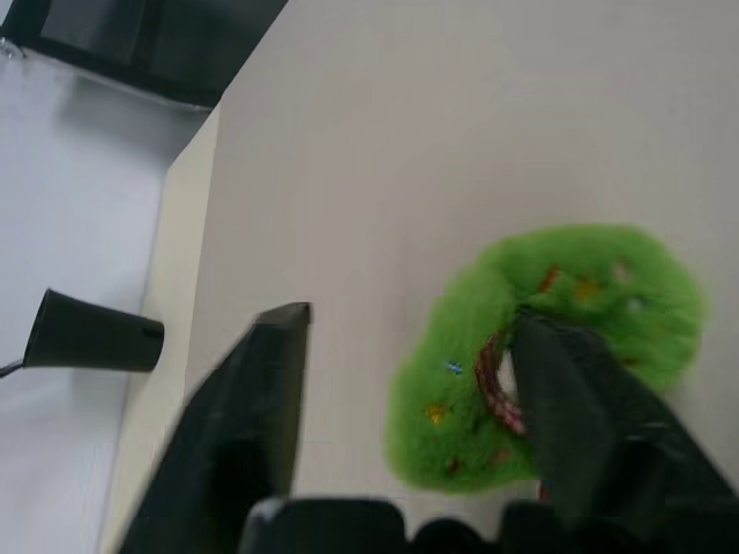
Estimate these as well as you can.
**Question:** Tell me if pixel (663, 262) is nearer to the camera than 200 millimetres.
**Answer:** yes

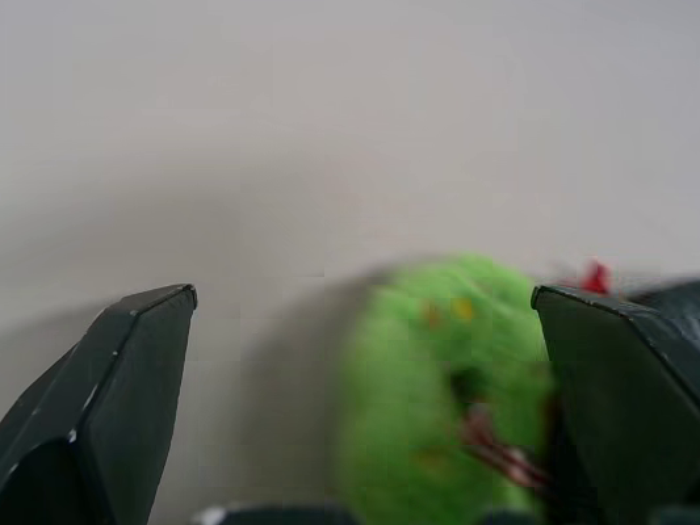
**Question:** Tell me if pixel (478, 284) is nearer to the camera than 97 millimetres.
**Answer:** no

